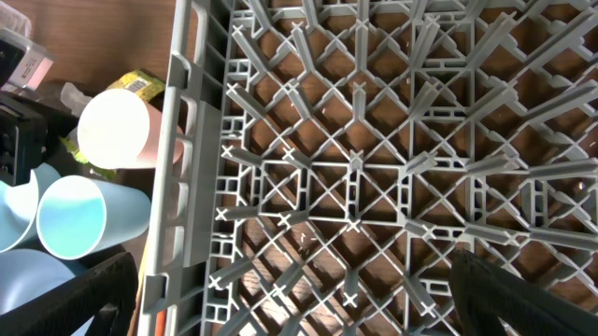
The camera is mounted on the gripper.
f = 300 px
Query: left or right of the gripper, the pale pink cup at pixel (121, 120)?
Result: The answer is left.
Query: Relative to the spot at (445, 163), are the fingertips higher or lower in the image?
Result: The fingertips are lower in the image.
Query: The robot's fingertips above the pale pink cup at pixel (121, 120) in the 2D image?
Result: No.
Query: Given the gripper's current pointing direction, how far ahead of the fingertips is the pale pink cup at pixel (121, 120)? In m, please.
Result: Estimated 0.202 meters.
